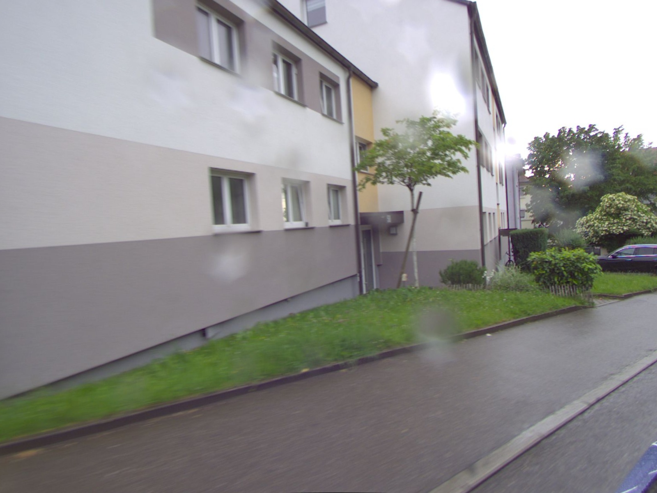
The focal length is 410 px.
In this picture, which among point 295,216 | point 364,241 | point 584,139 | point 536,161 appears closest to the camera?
point 295,216

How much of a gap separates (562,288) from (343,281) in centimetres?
557

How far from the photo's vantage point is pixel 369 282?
519 inches

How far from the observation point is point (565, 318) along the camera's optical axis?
7974mm

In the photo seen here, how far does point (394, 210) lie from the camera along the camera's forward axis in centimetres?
1372

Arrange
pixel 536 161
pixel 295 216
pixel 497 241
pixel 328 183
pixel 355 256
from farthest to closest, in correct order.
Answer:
pixel 536 161 → pixel 497 241 → pixel 355 256 → pixel 328 183 → pixel 295 216

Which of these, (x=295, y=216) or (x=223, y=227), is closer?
(x=223, y=227)

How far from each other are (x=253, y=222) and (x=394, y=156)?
3.50m

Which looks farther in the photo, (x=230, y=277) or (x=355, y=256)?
(x=355, y=256)

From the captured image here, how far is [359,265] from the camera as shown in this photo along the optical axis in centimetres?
1211

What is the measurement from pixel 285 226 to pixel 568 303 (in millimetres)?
6307

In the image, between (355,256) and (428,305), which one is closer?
(428,305)

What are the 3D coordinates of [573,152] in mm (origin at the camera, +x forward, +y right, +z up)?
(40412, 24697, 9097)

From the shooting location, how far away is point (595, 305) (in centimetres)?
955

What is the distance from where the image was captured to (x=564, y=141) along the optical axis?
3976 cm

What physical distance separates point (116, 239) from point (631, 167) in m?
58.8

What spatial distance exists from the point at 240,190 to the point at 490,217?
40.5 ft

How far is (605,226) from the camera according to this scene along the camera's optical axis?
27.3m

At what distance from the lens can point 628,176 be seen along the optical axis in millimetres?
45301

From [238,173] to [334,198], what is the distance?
4.27m

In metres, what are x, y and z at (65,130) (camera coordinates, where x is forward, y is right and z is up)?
(4.65, -2.96, 1.25)

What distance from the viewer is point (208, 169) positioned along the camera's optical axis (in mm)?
6644

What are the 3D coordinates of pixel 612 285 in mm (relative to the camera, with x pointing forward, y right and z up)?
(11818, 8360, -1113)
